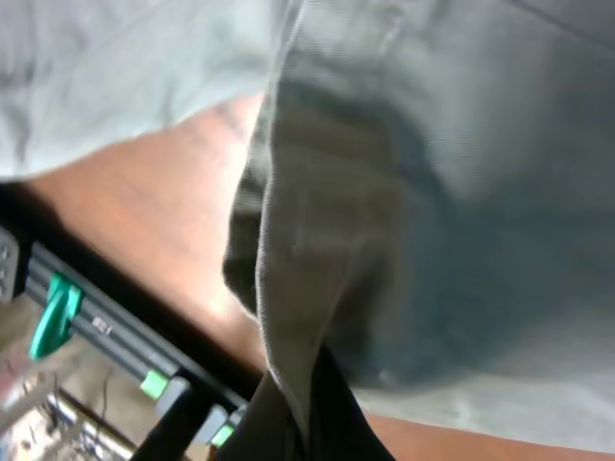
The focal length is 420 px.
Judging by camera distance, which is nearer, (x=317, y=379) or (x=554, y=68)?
(x=317, y=379)

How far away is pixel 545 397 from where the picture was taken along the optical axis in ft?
0.647

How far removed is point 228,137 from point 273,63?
44mm

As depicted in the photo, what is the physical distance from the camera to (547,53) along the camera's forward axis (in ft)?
0.482

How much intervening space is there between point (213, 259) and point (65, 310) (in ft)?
0.407

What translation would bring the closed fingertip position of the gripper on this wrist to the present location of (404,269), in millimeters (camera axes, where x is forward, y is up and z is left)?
(88, 17, -44)

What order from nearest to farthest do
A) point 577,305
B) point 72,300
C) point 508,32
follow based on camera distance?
point 508,32 → point 577,305 → point 72,300

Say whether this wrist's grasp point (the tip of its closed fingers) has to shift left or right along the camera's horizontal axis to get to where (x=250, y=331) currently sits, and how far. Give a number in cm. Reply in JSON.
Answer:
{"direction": "left", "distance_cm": 3.4}

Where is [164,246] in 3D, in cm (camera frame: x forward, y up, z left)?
(25.1, -1.0, 8.7)

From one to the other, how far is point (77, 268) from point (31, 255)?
3.8 cm

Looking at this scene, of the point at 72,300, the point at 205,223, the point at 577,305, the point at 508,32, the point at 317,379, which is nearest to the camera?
the point at 317,379

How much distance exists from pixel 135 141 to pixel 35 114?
0.070 metres

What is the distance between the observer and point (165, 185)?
0.231 metres

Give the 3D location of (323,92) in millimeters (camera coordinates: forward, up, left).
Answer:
(172, 57, -7)

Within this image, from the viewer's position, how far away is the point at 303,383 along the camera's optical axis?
0.075m

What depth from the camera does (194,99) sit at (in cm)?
20.1

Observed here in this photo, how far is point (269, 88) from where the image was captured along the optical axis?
0.180 metres

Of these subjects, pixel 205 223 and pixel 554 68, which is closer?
pixel 554 68

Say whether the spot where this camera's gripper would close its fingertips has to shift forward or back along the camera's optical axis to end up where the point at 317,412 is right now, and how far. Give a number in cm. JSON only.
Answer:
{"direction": "back", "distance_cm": 3.0}

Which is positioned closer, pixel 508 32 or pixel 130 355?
pixel 508 32

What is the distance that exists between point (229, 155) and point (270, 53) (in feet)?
0.178

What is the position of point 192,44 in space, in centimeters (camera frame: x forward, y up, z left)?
(18.9, 8.5, 5.3)

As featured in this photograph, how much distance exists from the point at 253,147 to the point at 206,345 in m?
0.146

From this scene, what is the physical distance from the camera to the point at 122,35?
0.198 meters

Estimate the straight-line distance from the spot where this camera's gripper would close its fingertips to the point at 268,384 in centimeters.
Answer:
2.3

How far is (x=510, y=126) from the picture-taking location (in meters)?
0.160

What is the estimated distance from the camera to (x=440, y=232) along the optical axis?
0.599 feet
